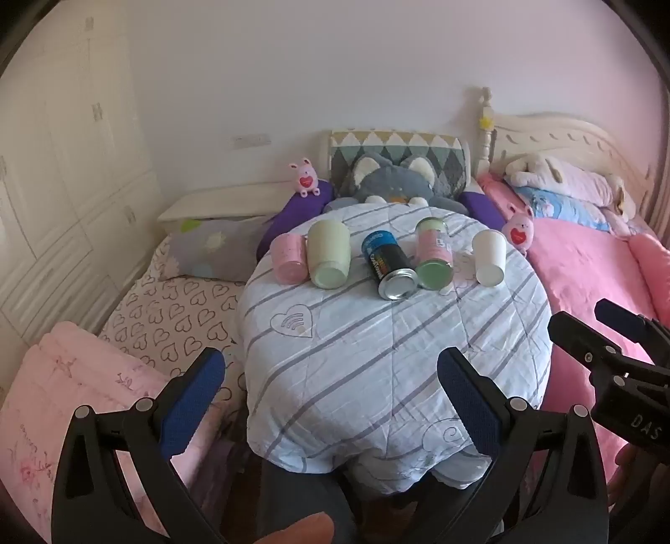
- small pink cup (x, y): 287,256
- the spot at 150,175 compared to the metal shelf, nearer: Not visible
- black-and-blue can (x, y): 387,264
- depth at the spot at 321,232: 0.430 m
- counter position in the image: Not in frame
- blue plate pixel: Can't see any blue plate
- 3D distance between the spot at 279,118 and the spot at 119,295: 1.605 m
